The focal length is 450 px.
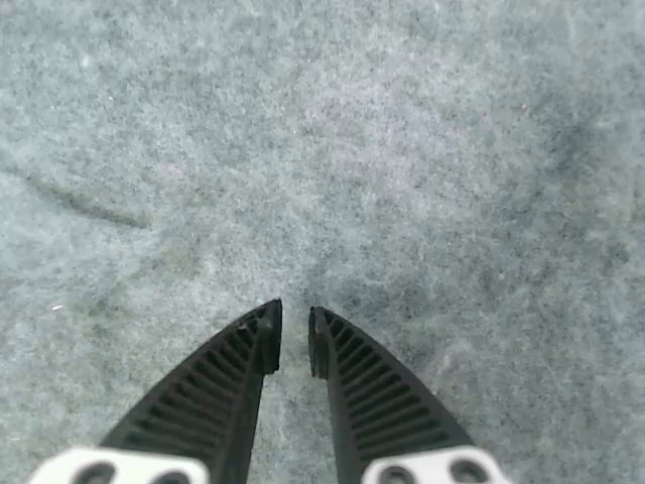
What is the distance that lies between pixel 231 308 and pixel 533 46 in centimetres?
13.1

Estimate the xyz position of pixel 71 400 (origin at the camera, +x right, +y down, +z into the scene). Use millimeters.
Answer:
(-83, 50, 145)

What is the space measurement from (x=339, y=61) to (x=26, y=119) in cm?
10.5

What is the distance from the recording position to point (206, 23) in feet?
0.503

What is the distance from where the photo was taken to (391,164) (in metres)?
0.149

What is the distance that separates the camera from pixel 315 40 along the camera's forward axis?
15.3 cm

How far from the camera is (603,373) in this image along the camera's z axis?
142 millimetres

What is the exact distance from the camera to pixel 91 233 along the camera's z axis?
146 millimetres

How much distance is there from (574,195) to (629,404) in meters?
0.067

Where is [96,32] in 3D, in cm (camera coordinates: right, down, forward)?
(-7.9, -7.1, 15.3)

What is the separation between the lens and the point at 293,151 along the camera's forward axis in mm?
149

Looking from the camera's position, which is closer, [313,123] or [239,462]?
[239,462]

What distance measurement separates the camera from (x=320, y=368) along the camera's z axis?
113mm

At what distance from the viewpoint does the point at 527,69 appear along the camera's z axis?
0.496 ft

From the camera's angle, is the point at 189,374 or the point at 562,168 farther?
the point at 562,168

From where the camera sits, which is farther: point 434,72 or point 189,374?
point 434,72

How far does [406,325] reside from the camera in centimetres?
14.5

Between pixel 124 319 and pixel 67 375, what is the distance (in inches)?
1.09

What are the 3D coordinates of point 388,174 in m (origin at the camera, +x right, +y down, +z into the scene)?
(0.018, -0.022, 0.149)

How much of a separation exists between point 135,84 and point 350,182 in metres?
0.078

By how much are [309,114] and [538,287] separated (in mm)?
93
